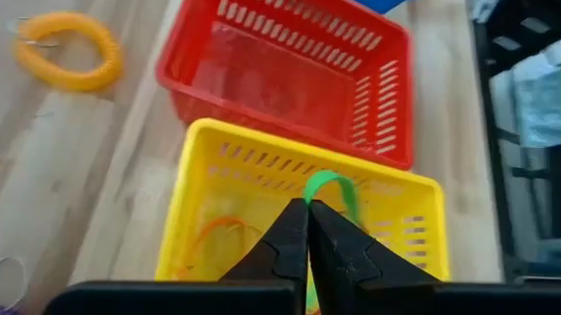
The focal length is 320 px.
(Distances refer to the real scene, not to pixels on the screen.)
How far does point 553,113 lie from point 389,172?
232.4 centimetres

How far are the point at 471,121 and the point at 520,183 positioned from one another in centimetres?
185.1

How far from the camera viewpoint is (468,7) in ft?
1.312

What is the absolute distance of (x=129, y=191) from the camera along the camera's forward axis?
0.181m

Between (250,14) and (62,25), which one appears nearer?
(62,25)

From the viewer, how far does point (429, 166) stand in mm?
282

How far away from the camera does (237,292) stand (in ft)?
0.111

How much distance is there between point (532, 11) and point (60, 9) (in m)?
0.594

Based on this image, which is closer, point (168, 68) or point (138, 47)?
point (168, 68)

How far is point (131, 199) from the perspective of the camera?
18.0cm

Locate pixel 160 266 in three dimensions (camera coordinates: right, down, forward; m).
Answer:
(-0.047, 0.043, 0.124)

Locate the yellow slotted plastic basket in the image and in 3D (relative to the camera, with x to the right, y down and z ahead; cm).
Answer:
(384,192), at (6.6, 2.2, 20.5)

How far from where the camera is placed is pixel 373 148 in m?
0.223

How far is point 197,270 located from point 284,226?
11.6cm

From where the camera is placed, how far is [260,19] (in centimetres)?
23.8

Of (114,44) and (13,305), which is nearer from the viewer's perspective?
(13,305)

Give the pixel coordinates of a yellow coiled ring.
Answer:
(66, 49)

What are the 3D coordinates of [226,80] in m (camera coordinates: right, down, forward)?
(-0.038, -0.054, 0.228)

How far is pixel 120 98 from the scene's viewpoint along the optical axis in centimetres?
19.7
